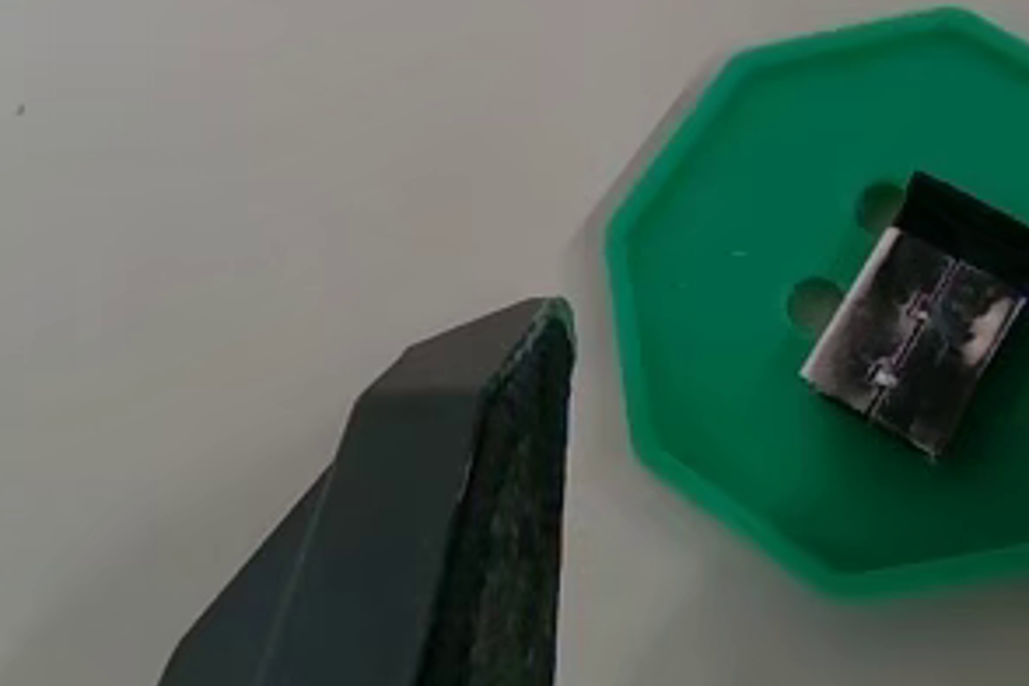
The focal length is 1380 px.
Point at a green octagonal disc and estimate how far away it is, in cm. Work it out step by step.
Pixel: (733, 208)
Opposite edges: (864, 26), (956, 578)
Size in the image = sqrt((956 - 864)**2 + (578 - 26)**2) = 560 px
Real size ~ 4.6 cm
Depth = focal length * real size / size in the image = 1380 * 4.6 / 560 = 11.3 cm
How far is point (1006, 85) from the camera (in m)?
0.11
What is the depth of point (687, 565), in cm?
10.4
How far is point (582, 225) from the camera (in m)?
0.12
